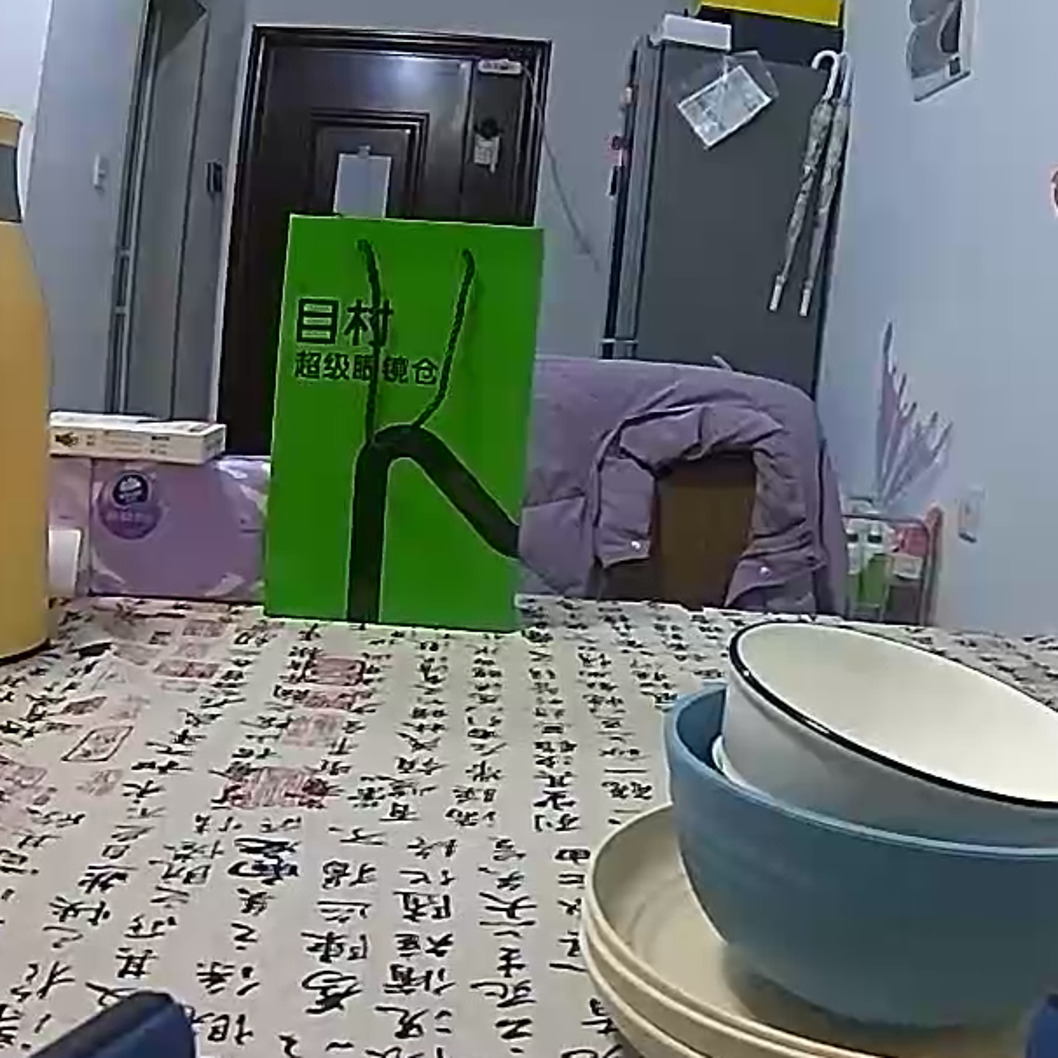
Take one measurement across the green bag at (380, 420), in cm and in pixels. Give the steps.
True size ~ 16.9 cm
Edge pixels: (274, 413), (527, 430)
Size in the image = sqrt((527 - 274)**2 + (430 - 413)**2) = 254 px
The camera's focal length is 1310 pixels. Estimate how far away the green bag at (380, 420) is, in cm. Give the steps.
Depth = focal length * true size / size in the image = 1310 * 16.9 / 254 = 87.2 cm
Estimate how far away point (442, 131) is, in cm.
477.7
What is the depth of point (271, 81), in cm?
463.9
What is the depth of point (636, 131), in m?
3.268
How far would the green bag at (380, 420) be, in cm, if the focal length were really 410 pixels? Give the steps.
Depth = focal length * true size / size in the image = 410 * 16.9 / 254 = 27.3 cm
